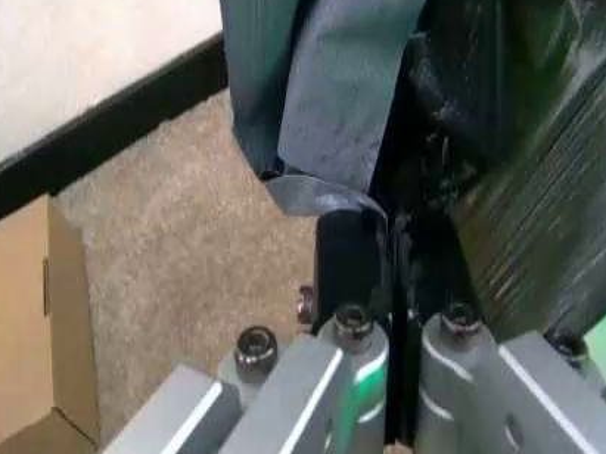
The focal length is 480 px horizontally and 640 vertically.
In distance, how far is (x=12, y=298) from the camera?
0.375 m

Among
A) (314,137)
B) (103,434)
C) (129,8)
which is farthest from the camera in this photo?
(129,8)

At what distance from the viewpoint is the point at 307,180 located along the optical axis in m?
0.122

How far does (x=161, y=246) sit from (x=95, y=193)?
0.387 ft

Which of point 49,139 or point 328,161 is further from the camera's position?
point 49,139

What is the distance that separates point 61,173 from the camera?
535mm

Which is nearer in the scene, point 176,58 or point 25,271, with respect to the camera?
point 25,271

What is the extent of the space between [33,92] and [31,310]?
0.680ft

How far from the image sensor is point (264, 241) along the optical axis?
0.417 metres

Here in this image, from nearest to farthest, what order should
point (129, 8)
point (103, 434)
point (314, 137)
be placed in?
point (314, 137) < point (103, 434) < point (129, 8)

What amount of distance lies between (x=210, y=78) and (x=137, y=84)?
0.077 m

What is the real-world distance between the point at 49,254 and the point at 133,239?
78mm

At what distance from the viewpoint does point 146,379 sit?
0.379m

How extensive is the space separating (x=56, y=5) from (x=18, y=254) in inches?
7.18

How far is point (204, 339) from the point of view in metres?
0.382

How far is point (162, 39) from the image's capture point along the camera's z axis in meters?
0.513

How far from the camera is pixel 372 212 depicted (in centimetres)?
12.1

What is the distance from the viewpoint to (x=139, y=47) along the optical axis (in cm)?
50.7

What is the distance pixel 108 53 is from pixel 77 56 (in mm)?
29

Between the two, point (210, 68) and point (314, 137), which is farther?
point (210, 68)

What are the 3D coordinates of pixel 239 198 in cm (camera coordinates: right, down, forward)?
(-5.8, -2.0, 44.9)

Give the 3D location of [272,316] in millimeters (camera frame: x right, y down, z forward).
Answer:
(-23, 52, 377)

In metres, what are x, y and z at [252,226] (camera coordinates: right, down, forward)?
(-0.043, -0.001, 0.428)
